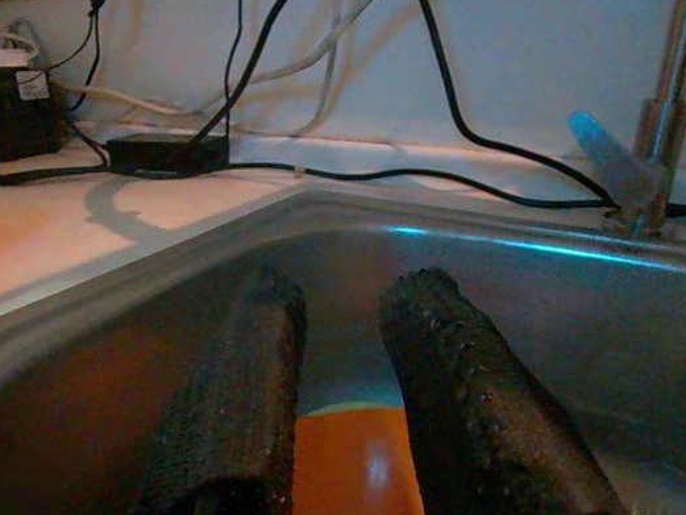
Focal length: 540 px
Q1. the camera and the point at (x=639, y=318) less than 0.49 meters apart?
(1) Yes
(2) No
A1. 1

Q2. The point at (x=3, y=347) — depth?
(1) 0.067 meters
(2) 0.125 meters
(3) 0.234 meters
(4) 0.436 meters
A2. 3

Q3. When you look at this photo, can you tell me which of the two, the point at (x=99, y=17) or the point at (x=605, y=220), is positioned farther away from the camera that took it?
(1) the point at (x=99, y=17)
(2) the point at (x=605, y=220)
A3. 1

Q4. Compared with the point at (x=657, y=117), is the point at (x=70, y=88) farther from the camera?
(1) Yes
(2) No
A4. 1

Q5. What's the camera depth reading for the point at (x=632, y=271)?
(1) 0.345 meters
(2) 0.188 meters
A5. 1

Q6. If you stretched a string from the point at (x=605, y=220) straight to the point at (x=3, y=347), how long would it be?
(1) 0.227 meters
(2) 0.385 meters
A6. 2

